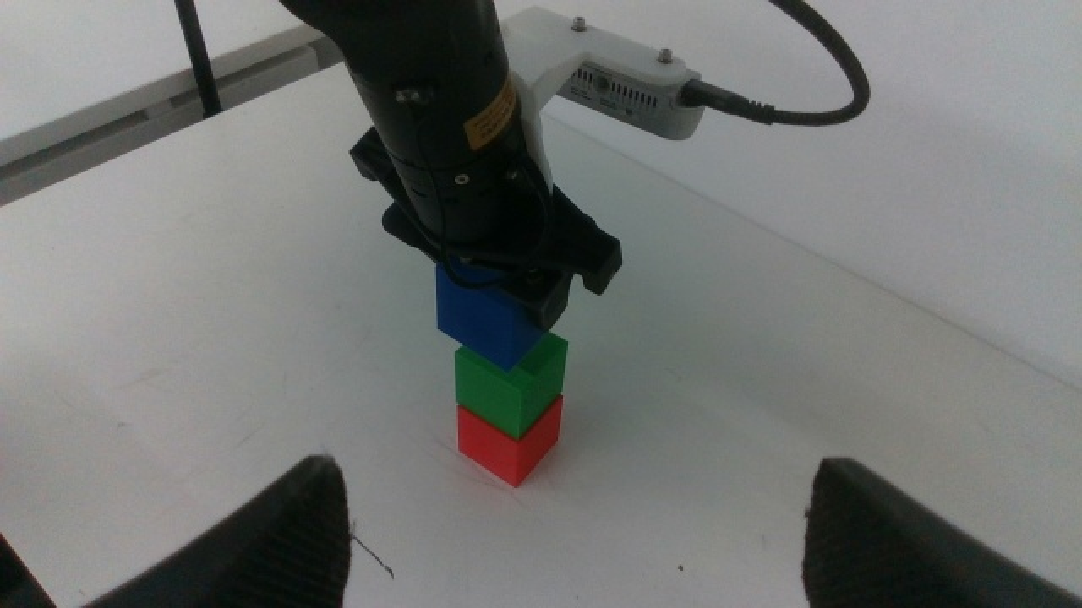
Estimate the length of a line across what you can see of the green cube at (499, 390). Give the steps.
Actual size ≈ 6.7 cm
Opposite edges: (457, 397), (562, 381)
Apparent size = √((562 − 457)² + (397 − 381)²) = 106 px
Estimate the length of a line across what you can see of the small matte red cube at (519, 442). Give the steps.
Actual size ≈ 6.5 cm
Opposite edges: (460, 449), (556, 439)
Apparent size = √((556 − 460)² + (449 − 439)²) = 97 px
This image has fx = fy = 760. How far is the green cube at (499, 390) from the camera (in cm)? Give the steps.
Depth = focal length × actual size ÷ apparent size = 760 × 6.7 ÷ 106 = 48.0 cm
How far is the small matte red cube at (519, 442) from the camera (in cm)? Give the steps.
Depth = focal length × actual size ÷ apparent size = 760 × 6.5 ÷ 97 = 50.9 cm
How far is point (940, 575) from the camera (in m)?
0.084
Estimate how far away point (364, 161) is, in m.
0.356
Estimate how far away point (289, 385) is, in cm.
55.3
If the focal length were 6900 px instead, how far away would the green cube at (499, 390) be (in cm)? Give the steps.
Depth = focal length × actual size ÷ apparent size = 6900 × 6.7 ÷ 106 = 436.1 cm
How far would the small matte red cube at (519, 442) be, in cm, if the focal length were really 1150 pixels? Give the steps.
Depth = focal length × actual size ÷ apparent size = 1150 × 6.5 ÷ 97 = 77.1 cm
